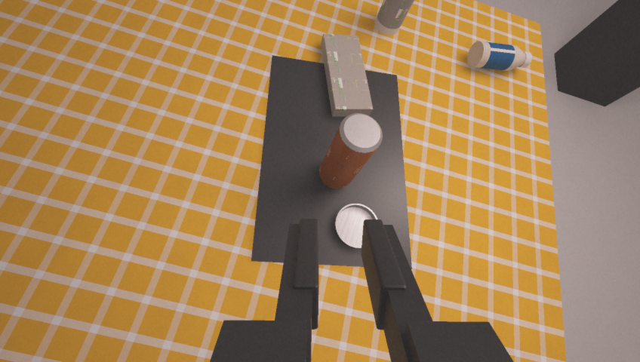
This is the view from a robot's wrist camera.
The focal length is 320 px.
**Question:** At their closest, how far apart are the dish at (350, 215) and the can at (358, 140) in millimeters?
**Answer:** 28

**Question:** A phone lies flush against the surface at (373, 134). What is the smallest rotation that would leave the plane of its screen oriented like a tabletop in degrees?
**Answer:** 0

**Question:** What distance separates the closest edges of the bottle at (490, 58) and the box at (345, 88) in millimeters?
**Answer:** 234

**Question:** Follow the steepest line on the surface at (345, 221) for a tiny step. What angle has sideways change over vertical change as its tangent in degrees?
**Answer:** 90

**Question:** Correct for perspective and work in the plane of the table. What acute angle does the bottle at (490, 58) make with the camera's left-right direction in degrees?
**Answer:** 3

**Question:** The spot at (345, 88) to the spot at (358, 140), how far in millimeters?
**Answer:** 195

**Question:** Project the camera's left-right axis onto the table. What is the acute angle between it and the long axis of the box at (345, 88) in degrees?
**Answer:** 83

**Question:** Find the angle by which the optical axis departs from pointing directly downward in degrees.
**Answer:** 24

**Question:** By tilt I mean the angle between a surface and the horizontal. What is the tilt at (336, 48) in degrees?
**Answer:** 0

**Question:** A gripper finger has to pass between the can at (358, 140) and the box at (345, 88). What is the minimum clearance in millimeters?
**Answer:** 76

